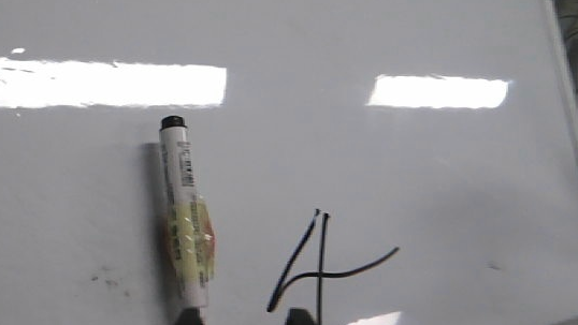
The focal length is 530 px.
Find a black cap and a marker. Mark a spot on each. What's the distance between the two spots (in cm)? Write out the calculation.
Black cap: at (169, 121), depth ≈ 29.3 cm
Marker: at (190, 233), depth ≈ 28.0 cm
Difference across the image ≈ 6.2 cm
Depth difference = 29.3 - 28.0 = 1.3 cm
Distance = √(difference across the image² + depth difference²) = √(6.2² + 1.3²) = 6.3 cm
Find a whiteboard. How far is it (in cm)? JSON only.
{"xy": [37, 282], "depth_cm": 26.2}
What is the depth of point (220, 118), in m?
0.336
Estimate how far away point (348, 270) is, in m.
0.364
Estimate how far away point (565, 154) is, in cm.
53.2
